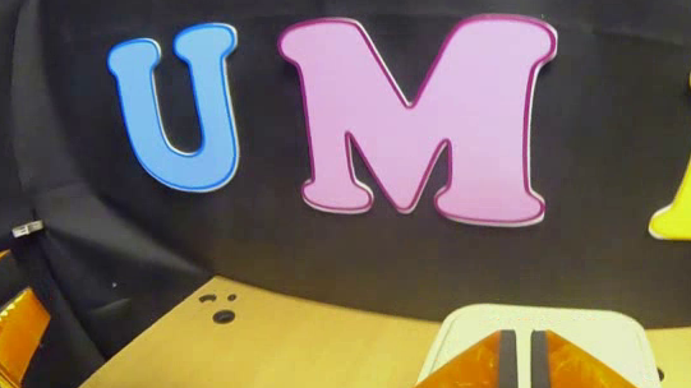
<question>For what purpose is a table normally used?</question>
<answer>Supporting objects at a convenient height</answer>
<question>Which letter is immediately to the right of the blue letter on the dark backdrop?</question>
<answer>The pink letter M</answer>
<question>What's the distance between the point @ (x=538, y=322) and the surface at (x=348, y=59)? Reply in plain English.</question>
<answer>approx 15.9 in</answer>
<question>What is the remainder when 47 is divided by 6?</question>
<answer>5</answer>
<question>Is the surface at (x=325, y=0) farther from the camera than the point @ (x=538, y=322)?</question>
<answer>yes</answer>
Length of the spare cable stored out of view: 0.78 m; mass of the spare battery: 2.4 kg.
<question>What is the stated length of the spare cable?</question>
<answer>0.78 m</answer>
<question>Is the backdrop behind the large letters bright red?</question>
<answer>No, the backdrop behind the letters is black.</answer>
